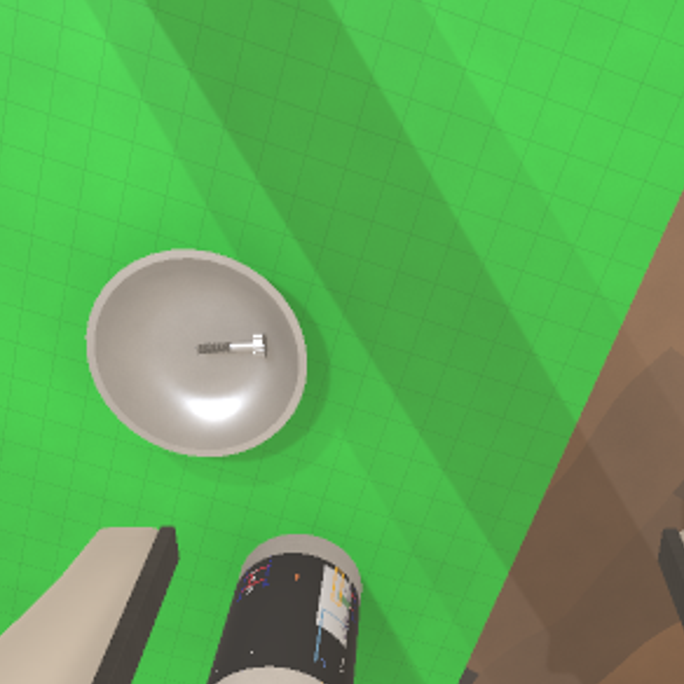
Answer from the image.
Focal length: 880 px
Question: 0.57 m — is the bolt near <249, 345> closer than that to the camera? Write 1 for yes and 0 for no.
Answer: 1

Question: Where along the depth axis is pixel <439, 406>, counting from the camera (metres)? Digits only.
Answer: 0.351

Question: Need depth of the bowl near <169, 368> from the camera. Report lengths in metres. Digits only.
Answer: 0.350

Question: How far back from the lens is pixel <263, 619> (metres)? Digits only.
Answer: 0.321

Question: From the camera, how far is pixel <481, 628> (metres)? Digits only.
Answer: 0.386

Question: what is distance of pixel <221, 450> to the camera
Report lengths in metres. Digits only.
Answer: 0.341

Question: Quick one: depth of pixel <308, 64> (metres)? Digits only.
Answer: 0.313

